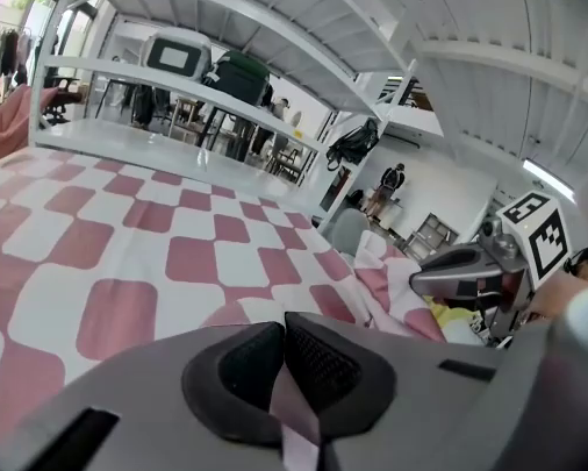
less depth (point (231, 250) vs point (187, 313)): Point (187, 313).
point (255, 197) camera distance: 0.49 meters.
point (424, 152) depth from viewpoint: 3.71 meters.
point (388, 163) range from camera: 4.47 meters.
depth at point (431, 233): 3.66 meters.
